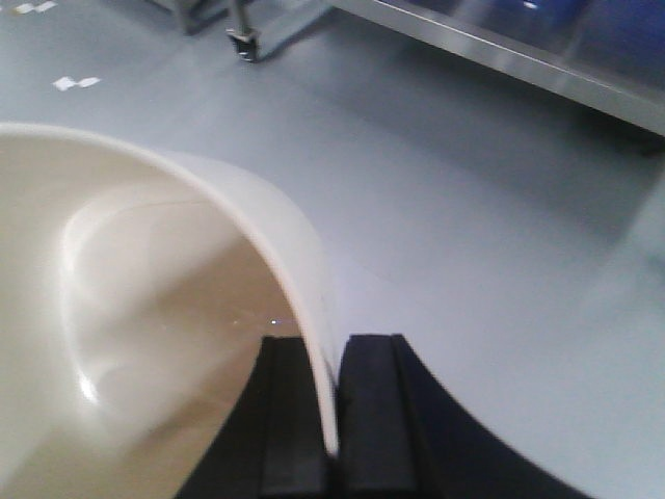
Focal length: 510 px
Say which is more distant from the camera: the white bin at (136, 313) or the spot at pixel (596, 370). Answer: the spot at pixel (596, 370)
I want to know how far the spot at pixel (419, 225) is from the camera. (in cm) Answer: 130.3cm
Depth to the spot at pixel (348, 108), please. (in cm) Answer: 153.2cm
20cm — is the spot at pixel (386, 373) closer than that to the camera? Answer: yes
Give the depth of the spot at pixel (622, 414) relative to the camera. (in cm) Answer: 103.4cm
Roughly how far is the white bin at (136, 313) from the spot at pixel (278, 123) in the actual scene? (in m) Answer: 1.372m
